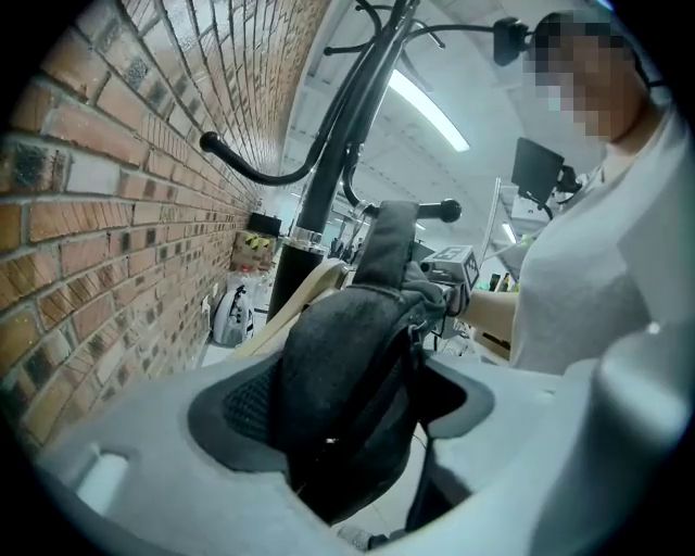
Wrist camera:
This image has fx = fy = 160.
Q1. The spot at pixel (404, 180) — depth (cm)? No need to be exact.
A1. 338

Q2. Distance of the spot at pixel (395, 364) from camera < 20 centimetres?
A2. Yes.

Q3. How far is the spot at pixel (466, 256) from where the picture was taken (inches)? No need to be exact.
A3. 9

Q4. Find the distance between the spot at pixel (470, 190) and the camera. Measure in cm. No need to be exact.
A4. 258

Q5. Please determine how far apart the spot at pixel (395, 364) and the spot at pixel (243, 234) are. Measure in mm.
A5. 1667

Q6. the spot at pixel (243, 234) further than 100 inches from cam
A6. No.

